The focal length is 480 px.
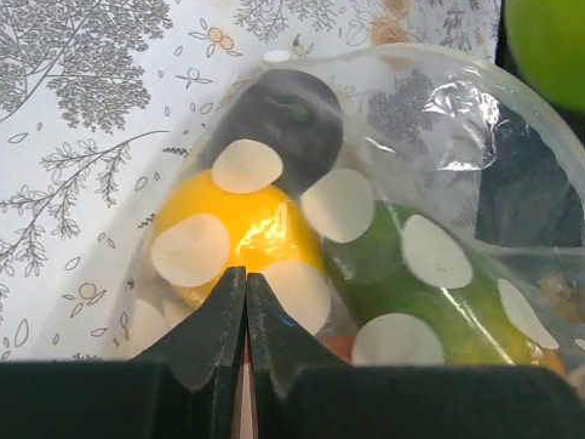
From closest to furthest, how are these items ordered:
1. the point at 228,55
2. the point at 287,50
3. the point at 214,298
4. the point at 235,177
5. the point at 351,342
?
1. the point at 214,298
2. the point at 351,342
3. the point at 235,177
4. the point at 228,55
5. the point at 287,50

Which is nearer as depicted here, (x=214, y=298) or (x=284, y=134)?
(x=214, y=298)

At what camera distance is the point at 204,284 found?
165mm

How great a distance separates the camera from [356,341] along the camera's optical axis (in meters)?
0.16

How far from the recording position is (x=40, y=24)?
0.22 m

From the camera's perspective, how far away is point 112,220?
0.22 meters

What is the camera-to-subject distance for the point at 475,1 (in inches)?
17.02

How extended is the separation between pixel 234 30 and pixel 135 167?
4.34 inches

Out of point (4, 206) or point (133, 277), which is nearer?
point (4, 206)

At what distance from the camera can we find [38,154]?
0.685 ft

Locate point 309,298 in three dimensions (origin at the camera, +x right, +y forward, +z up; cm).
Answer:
(0.6, 16.4, -2.7)

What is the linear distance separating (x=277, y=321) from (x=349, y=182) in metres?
0.09

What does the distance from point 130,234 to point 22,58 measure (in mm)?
98

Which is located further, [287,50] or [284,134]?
[287,50]

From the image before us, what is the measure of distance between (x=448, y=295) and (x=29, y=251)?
17.1 cm

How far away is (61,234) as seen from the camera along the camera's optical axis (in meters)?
0.21

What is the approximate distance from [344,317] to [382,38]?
0.841 ft

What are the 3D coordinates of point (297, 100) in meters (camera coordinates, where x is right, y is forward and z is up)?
(0.002, 0.210, 0.052)

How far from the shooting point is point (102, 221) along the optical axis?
218mm

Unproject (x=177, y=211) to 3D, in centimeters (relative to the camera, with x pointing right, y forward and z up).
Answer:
(-4.6, 18.5, 0.3)

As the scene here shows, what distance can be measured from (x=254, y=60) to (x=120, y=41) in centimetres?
8.1

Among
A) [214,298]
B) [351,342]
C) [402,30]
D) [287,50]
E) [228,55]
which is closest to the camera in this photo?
[214,298]

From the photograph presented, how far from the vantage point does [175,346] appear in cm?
8.4
